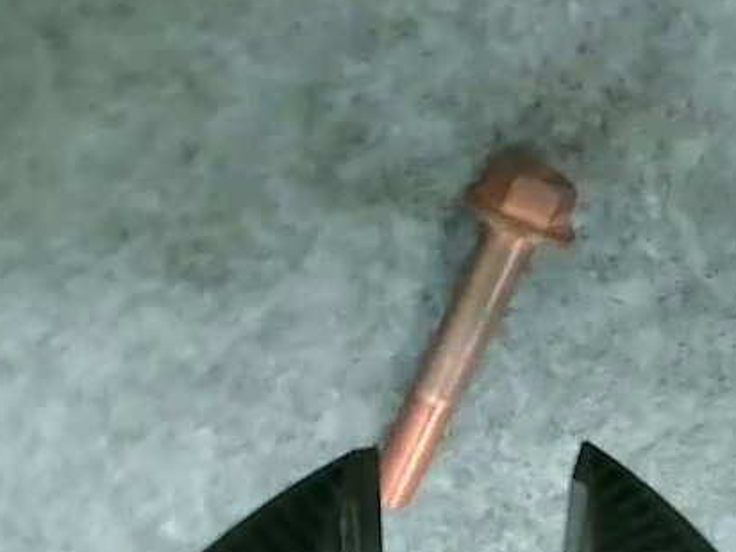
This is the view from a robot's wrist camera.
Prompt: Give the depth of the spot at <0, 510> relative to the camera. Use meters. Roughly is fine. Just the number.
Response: 0.17

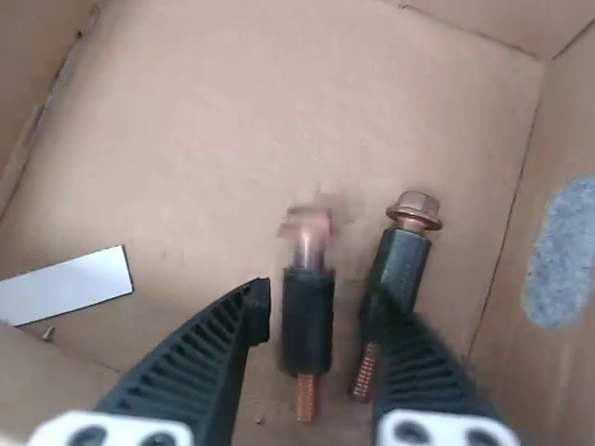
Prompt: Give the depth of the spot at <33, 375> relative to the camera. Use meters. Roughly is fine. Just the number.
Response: 0.11

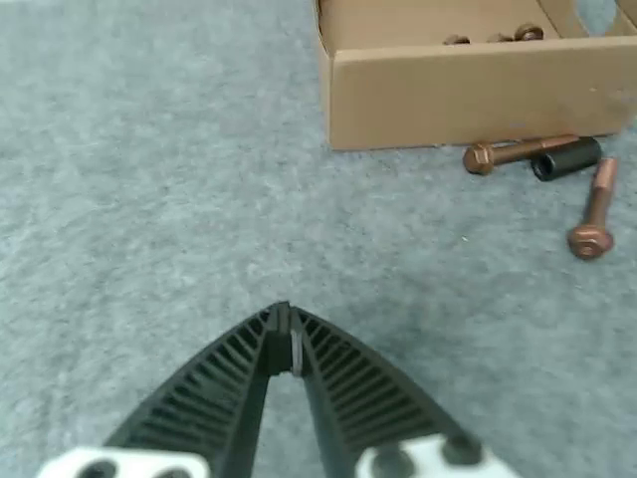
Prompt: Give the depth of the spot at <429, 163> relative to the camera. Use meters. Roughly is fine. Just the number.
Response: 0.28

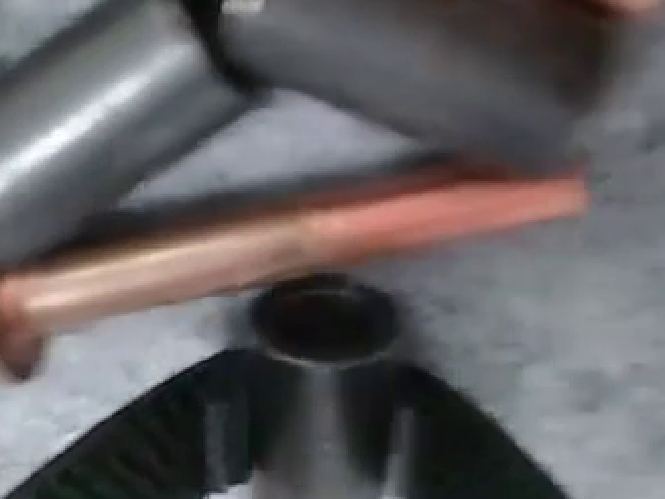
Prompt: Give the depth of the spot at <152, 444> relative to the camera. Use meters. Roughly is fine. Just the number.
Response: 0.11

